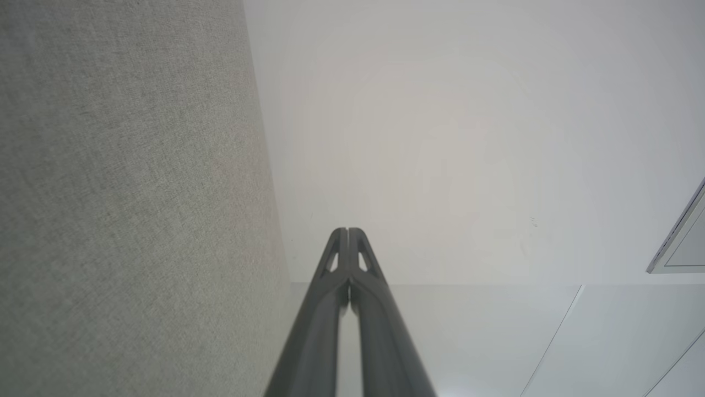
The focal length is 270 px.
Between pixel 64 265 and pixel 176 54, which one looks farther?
pixel 176 54

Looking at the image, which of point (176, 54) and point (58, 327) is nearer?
point (58, 327)

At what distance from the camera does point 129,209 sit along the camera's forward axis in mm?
157

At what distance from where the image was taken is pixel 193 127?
0.217 metres

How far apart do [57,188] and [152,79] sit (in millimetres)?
92

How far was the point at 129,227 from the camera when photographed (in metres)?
0.157

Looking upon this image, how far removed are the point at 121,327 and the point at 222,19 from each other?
28.1 cm

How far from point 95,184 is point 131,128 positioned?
4.1 cm

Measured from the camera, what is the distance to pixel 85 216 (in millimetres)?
131

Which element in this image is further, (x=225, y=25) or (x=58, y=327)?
(x=225, y=25)

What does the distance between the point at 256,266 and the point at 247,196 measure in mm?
94

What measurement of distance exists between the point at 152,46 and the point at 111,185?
0.316ft

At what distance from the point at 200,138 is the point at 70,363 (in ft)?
0.543

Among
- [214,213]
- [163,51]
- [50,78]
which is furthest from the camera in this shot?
[214,213]

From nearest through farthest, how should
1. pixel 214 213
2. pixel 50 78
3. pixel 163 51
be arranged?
pixel 50 78, pixel 163 51, pixel 214 213

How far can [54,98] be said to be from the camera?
0.377 feet

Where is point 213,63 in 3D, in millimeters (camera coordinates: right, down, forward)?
(-128, -117, 249)

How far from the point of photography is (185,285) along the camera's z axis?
0.207 metres

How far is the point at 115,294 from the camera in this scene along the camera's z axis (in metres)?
0.148

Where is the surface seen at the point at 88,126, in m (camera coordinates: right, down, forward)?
(-0.133, -0.032, 0.132)

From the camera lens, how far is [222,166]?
261 mm

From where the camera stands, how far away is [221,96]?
263mm

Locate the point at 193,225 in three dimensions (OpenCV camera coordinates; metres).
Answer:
(-0.126, 0.029, 0.215)
